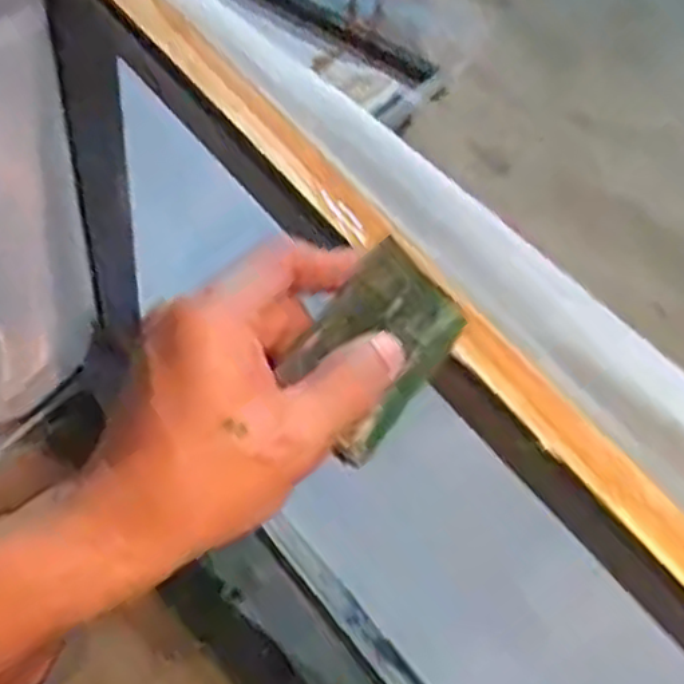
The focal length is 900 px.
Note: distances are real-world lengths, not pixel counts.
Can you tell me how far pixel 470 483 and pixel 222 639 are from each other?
0.278 meters

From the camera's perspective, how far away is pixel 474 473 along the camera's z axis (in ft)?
2.941

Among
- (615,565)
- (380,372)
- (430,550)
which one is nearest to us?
(380,372)

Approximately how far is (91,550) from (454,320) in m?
0.167

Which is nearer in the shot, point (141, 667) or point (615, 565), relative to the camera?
point (615, 565)

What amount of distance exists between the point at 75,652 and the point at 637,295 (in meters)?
0.760

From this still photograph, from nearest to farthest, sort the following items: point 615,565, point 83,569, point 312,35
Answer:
1. point 83,569
2. point 615,565
3. point 312,35

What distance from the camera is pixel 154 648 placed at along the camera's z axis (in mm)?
829

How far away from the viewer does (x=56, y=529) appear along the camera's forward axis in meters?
0.298

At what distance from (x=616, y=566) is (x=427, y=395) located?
19.53 inches

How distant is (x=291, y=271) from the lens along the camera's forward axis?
0.329m

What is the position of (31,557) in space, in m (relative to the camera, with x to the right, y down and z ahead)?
(-0.103, 0.072, 0.296)

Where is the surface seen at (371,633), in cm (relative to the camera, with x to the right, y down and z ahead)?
(2.4, 24.8, 78.2)

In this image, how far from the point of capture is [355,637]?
2.558 feet

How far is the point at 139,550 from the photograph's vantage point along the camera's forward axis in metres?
0.301

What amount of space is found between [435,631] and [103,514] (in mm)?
663

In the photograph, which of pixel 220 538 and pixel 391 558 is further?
pixel 391 558

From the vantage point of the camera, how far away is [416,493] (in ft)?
2.990

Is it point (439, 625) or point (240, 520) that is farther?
point (439, 625)

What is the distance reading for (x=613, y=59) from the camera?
5.086ft

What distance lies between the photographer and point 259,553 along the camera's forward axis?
83.9 centimetres

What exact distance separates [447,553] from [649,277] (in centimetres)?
46.0

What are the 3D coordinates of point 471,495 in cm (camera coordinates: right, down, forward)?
(12.5, 14.9, 89.9)
